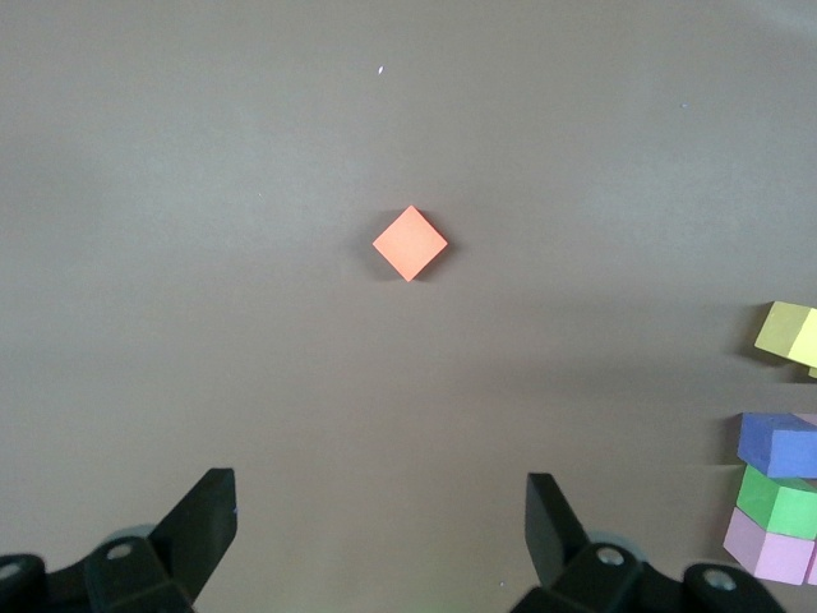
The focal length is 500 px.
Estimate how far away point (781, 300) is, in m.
0.614
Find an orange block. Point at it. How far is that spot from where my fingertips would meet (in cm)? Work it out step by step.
Where the fingertips would meet: pixel (381, 499), depth ~ 16.4 cm
Orange block: pixel (410, 243), depth ~ 55.4 cm
Forward = object depth - fingertip depth = 55.4 - 16.4 = 39.0 cm
Right of the fingertips ~ 0.8 cm
Down from the fingertips ~ -13.9 cm
Total distance = sqrt(forward**2 + right**2 + down**2) = sqrt(39.0**2 + 0.8**2 + (-13.9)**2) = 41.4 cm
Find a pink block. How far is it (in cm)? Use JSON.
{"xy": [770, 556], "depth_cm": 60.4}
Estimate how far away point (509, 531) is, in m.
0.666
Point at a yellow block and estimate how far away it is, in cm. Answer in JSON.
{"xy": [787, 335], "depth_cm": 57.5}
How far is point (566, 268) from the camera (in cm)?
61.2
